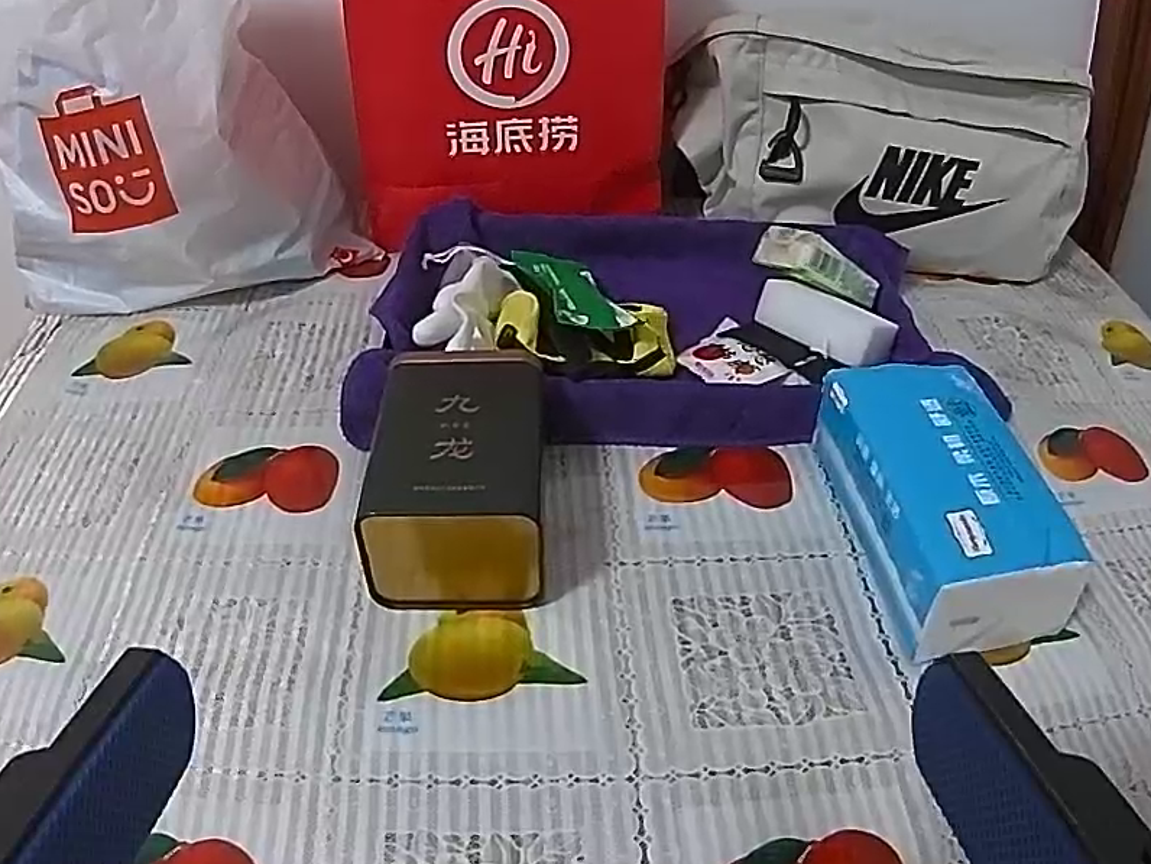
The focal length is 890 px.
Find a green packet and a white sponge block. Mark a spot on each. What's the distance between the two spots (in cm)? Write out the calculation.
Green packet: at (564, 287), depth: about 55.9 cm
White sponge block: at (788, 307), depth: about 54.5 cm
Offset in the image plane: about 14.2 cm
Depth offset = 55.9 - 54.5 = 1.4 cm
Straight-line distance = sqrt(offset in the image plane^2 + depth offset^2) = sqrt(14.2^2 + 1.4^2) = 14.3 cm
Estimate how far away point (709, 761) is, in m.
0.337
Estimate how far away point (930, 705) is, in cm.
10.6
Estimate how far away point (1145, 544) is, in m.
0.425
